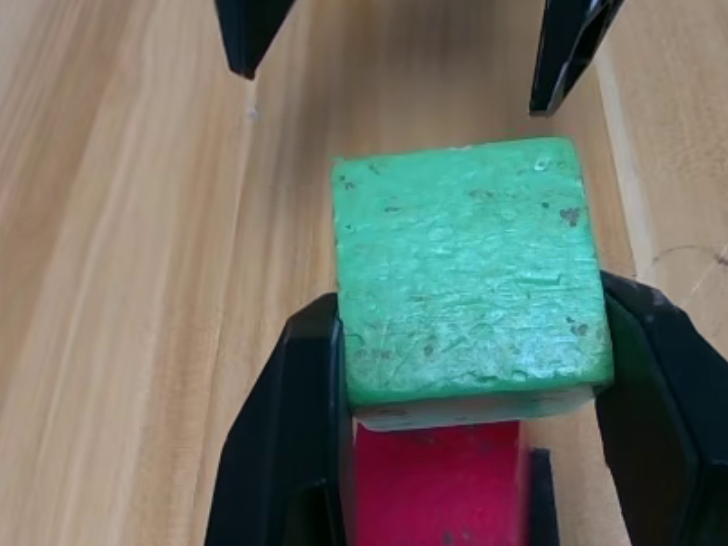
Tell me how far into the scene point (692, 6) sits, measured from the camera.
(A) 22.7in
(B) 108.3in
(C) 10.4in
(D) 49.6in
(C) 10.4in

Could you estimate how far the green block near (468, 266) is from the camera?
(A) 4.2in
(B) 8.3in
(A) 4.2in

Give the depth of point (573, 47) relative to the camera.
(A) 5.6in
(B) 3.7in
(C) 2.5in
(A) 5.6in

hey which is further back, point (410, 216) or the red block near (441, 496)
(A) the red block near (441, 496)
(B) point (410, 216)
(A) the red block near (441, 496)

